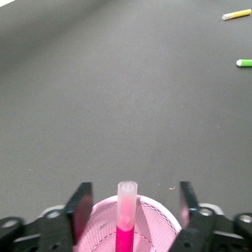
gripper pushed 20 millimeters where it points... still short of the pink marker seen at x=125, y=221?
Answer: nope
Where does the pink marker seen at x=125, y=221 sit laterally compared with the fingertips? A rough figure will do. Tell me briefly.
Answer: 10 millimeters to the left.
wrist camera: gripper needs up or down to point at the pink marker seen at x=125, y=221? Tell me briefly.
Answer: I'd say down.
